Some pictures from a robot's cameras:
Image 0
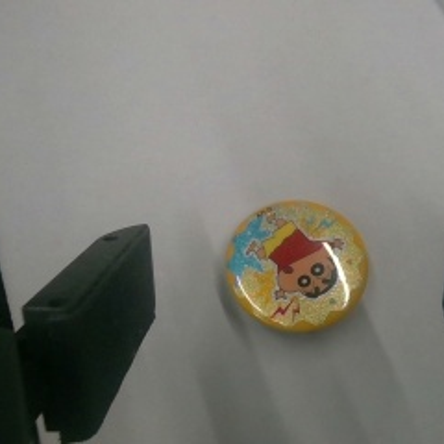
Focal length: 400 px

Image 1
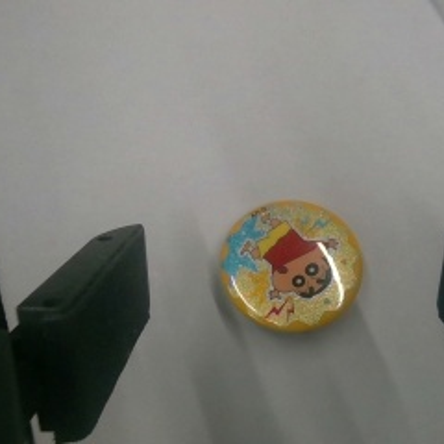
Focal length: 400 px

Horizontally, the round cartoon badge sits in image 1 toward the right.
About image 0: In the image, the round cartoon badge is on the right.
